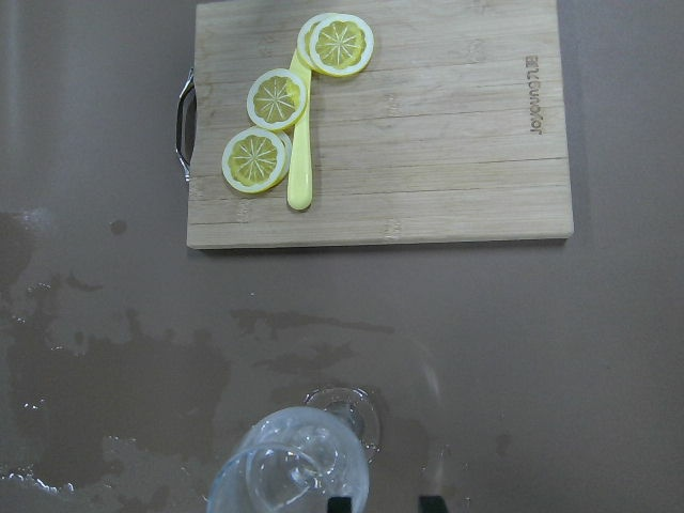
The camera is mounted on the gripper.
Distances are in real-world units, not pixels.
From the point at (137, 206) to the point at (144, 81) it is thirteen centimetres.
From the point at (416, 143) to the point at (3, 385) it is forty-five centimetres.
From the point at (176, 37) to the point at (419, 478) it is forty-seven centimetres.
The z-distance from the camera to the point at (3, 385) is forty-seven centimetres.
